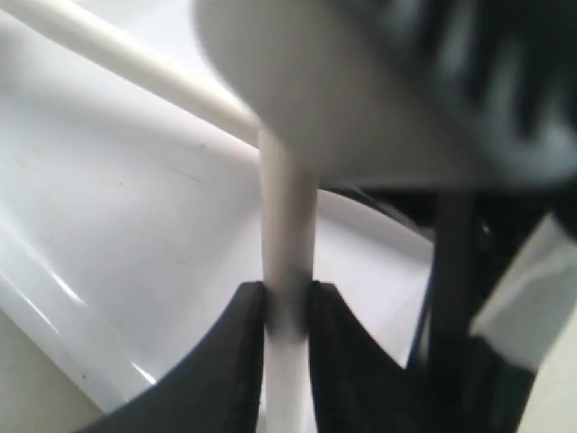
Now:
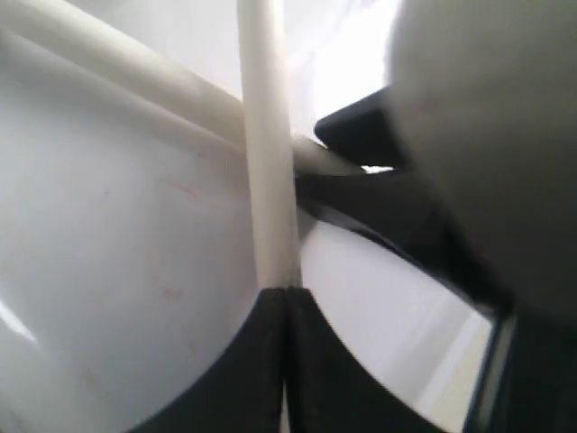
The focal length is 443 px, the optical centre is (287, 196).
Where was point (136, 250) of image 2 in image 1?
[146, 237]
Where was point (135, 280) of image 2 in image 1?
[146, 260]
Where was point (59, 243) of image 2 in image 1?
[86, 232]
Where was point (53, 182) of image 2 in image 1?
[80, 185]
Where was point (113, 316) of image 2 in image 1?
[129, 289]
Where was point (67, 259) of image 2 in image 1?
[92, 244]
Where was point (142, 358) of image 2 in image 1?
[154, 323]
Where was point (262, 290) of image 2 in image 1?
on the gripper
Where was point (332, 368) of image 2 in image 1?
on the gripper
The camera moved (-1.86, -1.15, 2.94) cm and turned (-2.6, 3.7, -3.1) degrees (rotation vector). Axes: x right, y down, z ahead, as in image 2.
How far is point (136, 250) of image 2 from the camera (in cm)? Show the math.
Same point in image 1: (146, 237)
Lens distortion: small
Without the rotation = (146, 237) rotated by (2.6, -3.7, 3.1) degrees = (113, 209)
Disparity in y = 209 − 250 = -41 px
Pixels from centre = 209 − 196 = 13 px
Depth = (focal length × move down − pixels from centre × move ahead) ÷ disparity = (443 × (-1.15) − 13 × 2.94) ÷ (-41) = (-509.45 − 38.22) ÷ (-41) = -547.67 ÷ (-41) = 13.4 cm
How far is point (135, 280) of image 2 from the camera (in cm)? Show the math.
Same point in image 1: (146, 260)
Lens distortion: small
Without the rotation = (146, 260) rotated by (2.6, -3.7, 3.1) degrees = (112, 232)
Disparity in y = 232 − 280 = -48 px
Pixels from centre = 232 − 196 = 36 px
Depth = (focal length × move down − pixels from centre × move ahead) ÷ disparity = (443 × (-1.15) − 36 × 2.94) ÷ (-48) = (-509.45 − 105.84) ÷ (-48) = -615.29 ÷ (-48) = 12.8 cm
